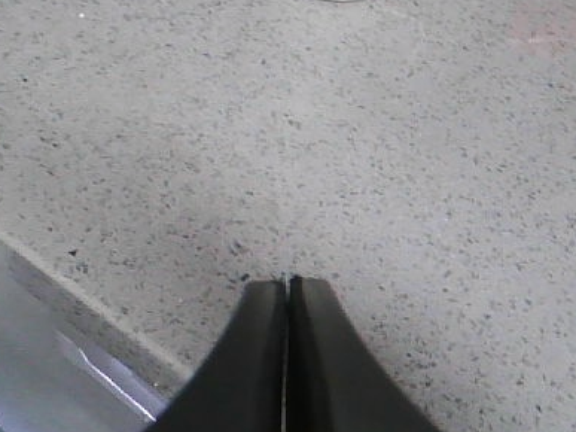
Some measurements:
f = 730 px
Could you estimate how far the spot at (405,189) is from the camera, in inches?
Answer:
12.5 in
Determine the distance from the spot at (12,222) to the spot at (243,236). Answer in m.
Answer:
0.089 m
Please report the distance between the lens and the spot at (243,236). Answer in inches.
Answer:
11.6 in
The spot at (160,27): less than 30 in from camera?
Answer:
Yes
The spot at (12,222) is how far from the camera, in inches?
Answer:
11.3 in
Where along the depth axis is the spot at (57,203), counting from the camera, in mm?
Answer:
292 mm
